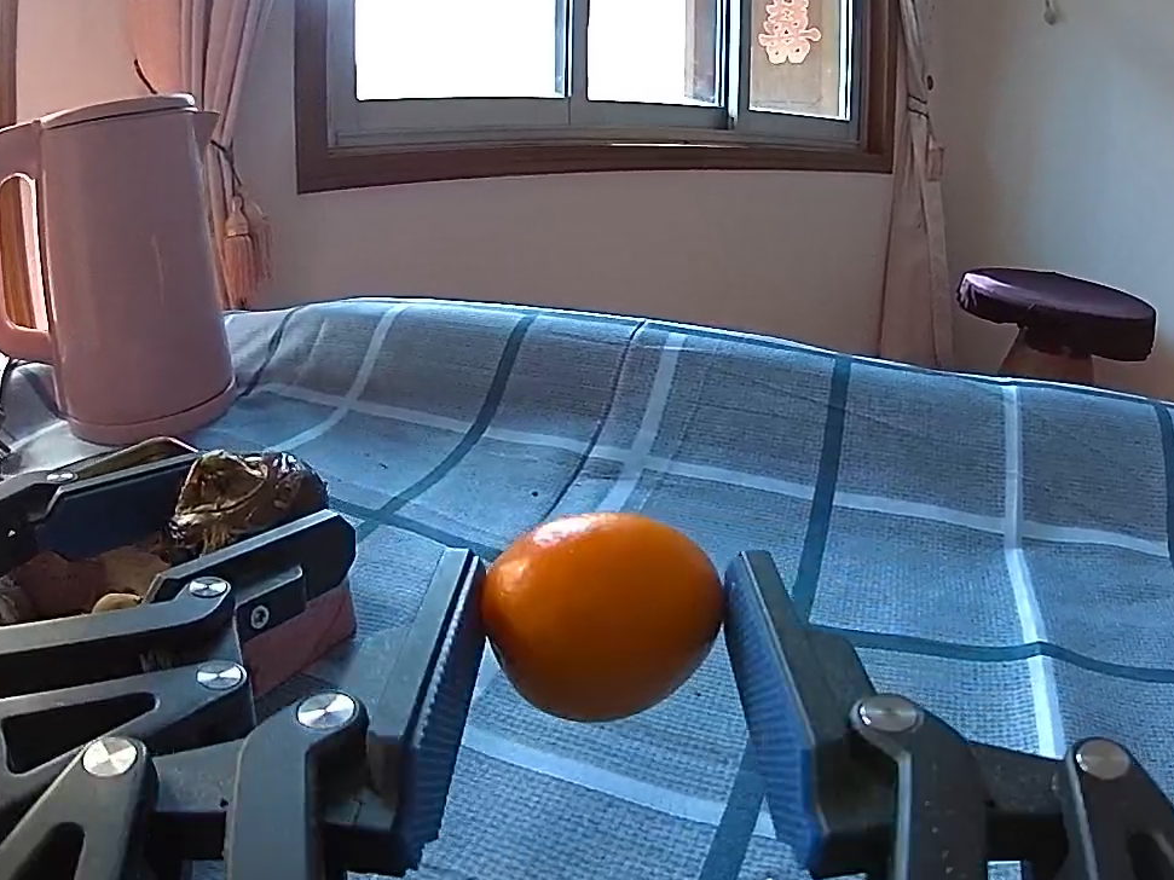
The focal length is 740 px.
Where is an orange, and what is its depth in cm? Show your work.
Location: (607, 606)
Edges: (500, 663), (708, 559)
Apparent size = √((708 - 500)² + (663 - 559)²) = 233 px
Actual size ≈ 3.6 cm
Depth = focal length × actual size / apparent size = 740 × 3.6 / 233 = 11.4 cm
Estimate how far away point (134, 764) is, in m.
0.062
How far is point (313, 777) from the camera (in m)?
0.064
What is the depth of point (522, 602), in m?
0.106
